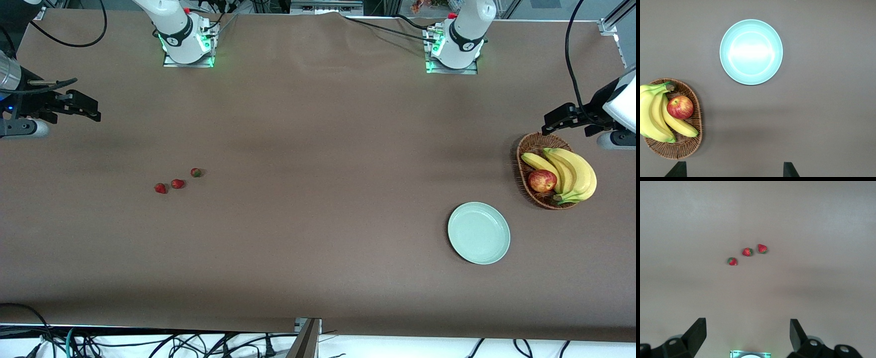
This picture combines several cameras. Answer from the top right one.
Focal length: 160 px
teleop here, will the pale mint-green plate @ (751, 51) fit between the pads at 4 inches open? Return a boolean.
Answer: False
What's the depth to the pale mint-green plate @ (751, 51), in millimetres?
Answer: Its depth is about 525 millimetres.
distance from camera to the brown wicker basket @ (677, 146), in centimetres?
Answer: I'd estimate 57.5 centimetres.
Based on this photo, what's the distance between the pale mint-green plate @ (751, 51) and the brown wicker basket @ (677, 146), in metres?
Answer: Around 0.413 metres.
